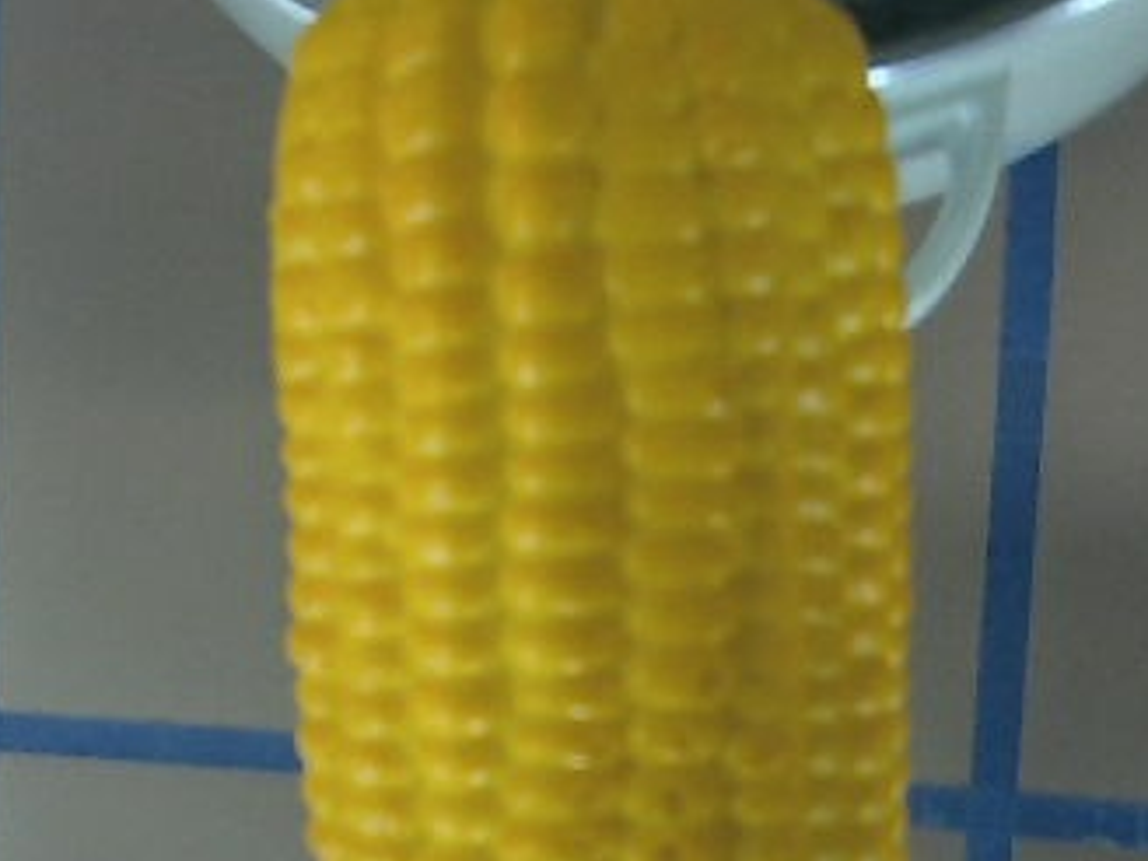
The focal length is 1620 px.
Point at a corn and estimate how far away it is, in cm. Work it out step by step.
Pixel: (596, 400)
Edges: (295, 661), (904, 661)
Apparent span = 904 - 295 = 609 px
Real span ~ 4.5 cm
Depth = focal length * real span / apparent span = 1620 * 4.5 / 609 = 12.0 cm
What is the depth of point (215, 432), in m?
0.374
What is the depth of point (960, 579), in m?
0.348
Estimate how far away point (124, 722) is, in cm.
38.4
